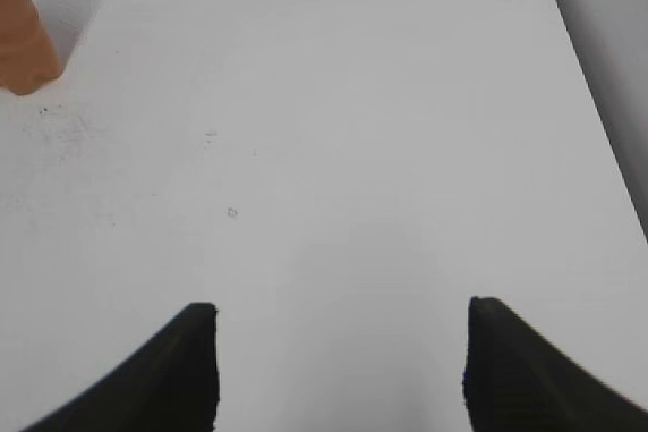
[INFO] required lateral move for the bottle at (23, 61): left
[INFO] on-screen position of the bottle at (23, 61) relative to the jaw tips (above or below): above
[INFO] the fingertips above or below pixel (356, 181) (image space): below
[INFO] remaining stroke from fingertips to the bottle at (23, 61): 369mm
